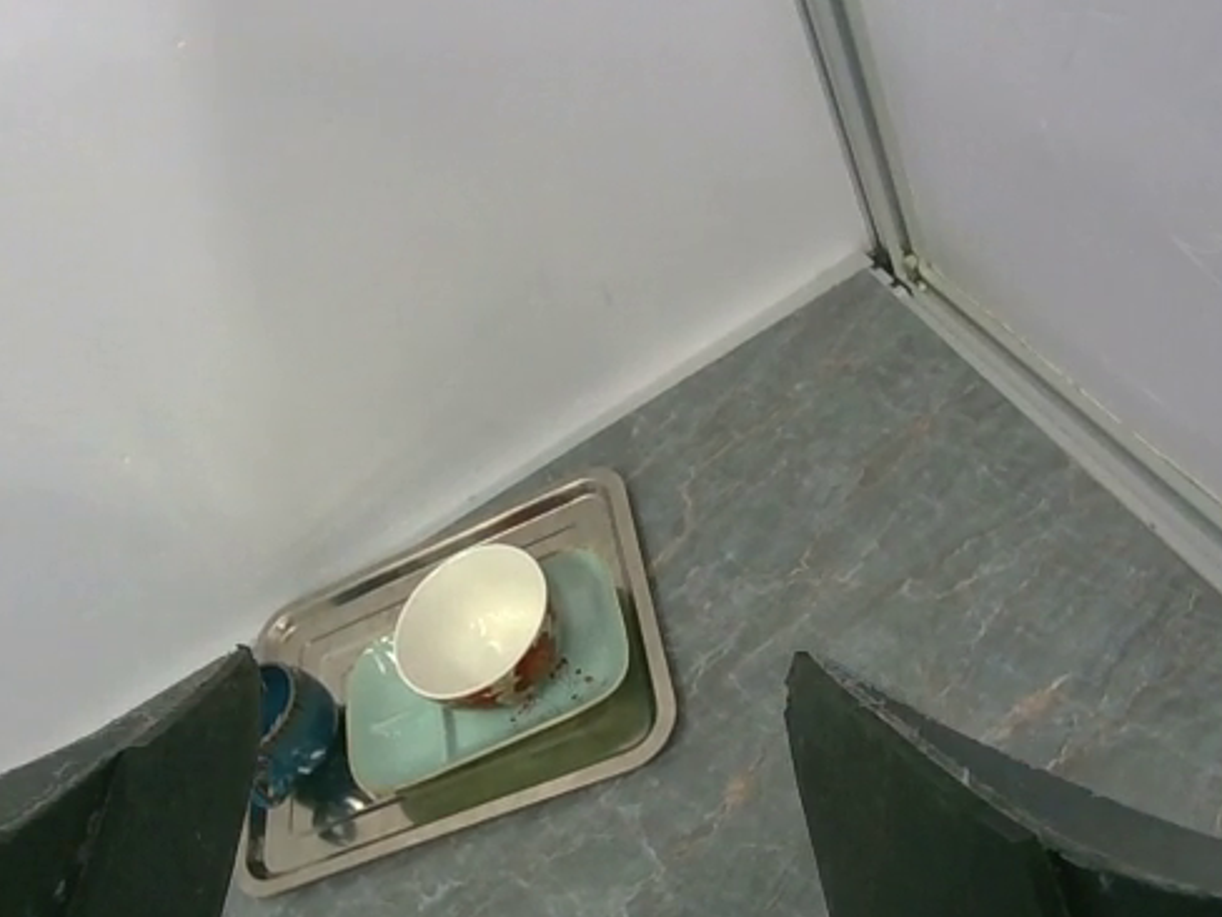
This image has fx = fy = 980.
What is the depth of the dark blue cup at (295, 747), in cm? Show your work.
Actual span ≈ 8.7 cm
Endpoints: (292, 790), (301, 670)
Span in the image = √((301 − 292)² + (790 − 670)²) = 120 px
Depth = focal length × actual span / span in the image = 980 × 8.7 / 120 = 71.0 cm
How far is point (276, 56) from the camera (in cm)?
59.1
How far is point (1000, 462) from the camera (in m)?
0.601
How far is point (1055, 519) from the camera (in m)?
0.561
